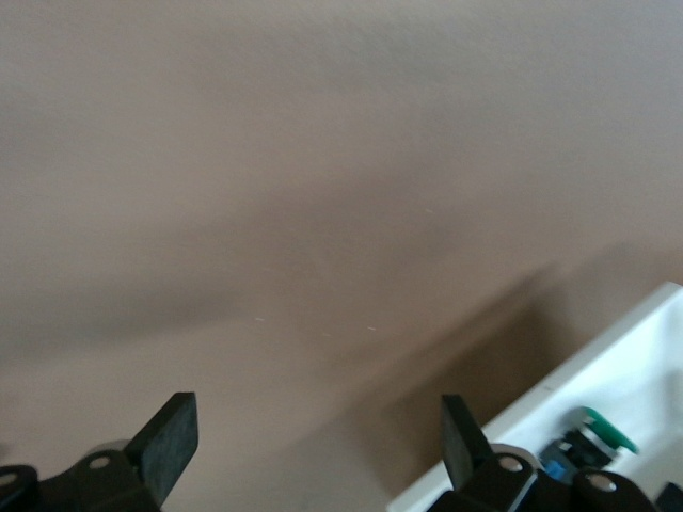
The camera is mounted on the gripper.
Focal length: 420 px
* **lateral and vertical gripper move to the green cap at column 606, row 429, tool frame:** Right 20.8 centimeters and down 7.8 centimeters
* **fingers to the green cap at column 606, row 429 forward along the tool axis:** 14.0 centimeters
